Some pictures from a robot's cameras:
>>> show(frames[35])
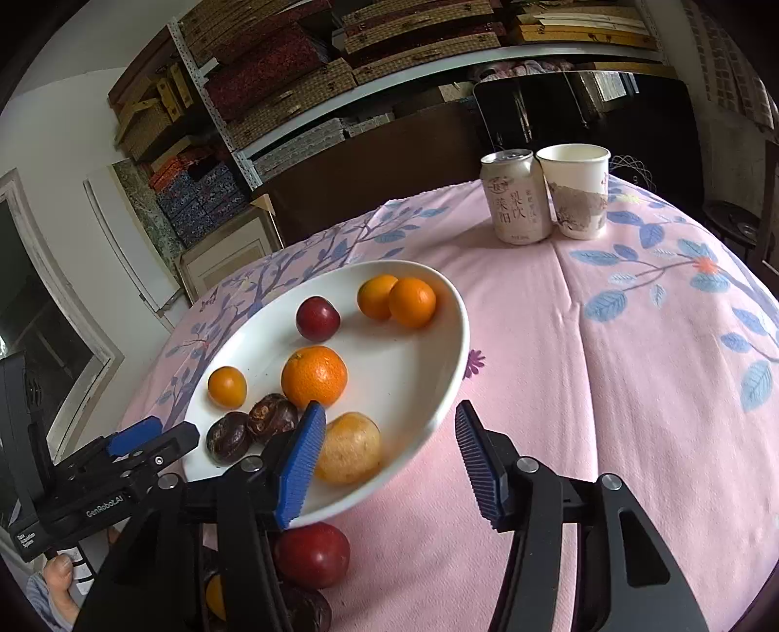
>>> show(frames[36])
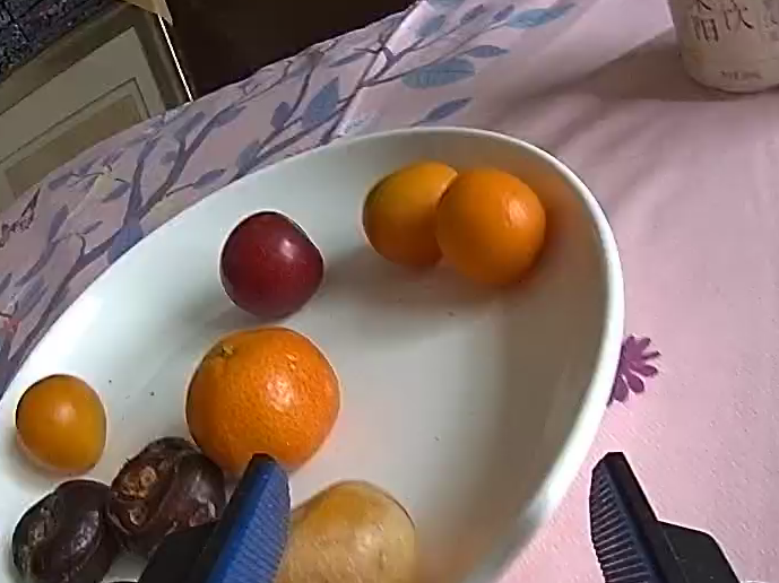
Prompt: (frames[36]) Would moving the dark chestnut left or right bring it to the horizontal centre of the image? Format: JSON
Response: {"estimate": "right"}

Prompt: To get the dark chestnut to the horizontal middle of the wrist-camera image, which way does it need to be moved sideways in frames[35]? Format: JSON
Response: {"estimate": "right"}

